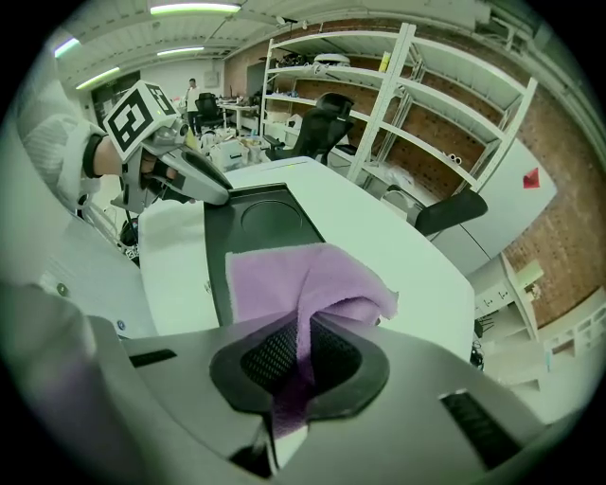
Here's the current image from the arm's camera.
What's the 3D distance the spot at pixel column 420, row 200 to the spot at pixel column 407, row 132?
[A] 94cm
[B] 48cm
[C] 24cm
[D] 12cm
[A] 94cm
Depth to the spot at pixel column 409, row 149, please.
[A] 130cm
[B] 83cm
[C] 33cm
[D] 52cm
[A] 130cm
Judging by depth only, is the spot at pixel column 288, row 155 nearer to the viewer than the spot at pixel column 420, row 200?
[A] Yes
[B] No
[B] No
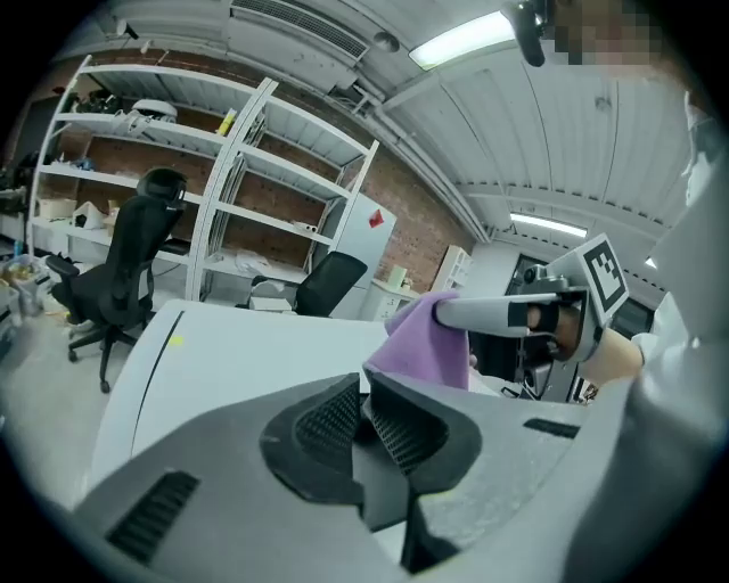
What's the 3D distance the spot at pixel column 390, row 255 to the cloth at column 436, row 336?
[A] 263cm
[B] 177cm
[A] 263cm
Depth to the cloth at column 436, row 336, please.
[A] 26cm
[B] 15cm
[B] 15cm
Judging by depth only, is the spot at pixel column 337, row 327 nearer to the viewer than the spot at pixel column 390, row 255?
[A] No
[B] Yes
[B] Yes
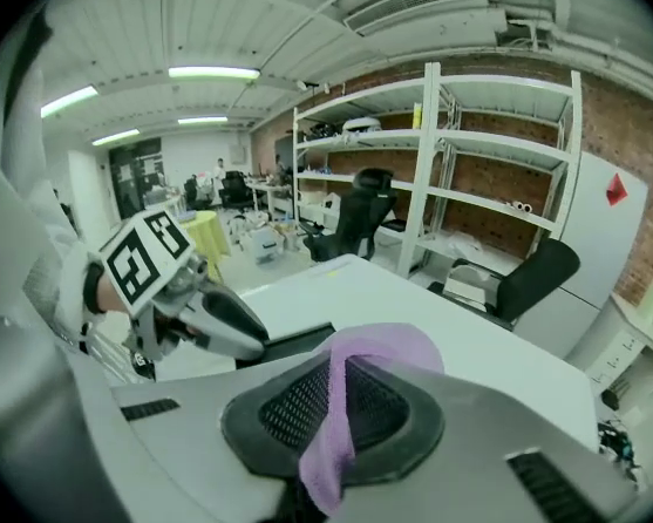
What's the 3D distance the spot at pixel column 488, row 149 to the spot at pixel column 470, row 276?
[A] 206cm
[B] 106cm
[B] 106cm
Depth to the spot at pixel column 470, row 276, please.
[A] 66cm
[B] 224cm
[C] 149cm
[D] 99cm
[D] 99cm
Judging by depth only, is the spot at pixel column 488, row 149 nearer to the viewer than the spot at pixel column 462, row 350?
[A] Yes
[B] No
[B] No
